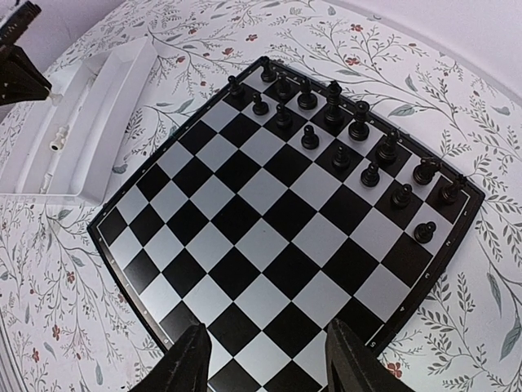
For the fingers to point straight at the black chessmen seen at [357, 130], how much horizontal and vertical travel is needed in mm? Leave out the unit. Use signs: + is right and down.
[81, -41]
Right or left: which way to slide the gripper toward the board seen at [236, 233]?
left
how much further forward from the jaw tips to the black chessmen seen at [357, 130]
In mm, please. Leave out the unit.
165
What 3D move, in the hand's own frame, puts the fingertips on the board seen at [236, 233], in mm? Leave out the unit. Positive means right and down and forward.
[-21, 36, 126]
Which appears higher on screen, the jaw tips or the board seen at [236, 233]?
the board seen at [236, 233]
